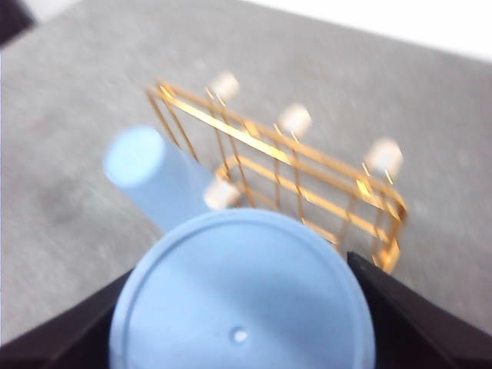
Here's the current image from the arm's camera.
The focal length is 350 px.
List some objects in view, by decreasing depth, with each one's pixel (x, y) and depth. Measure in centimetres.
- gold wire rack: [270, 169]; 44.7 cm
- light blue cylinder: [166, 183]; 30.1 cm

